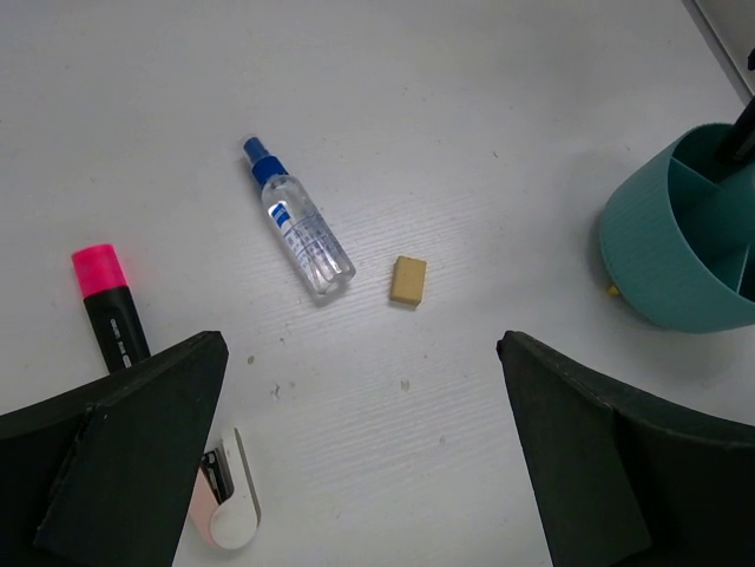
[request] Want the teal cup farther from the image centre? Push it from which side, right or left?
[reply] left
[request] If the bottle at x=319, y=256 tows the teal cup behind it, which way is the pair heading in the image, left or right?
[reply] left
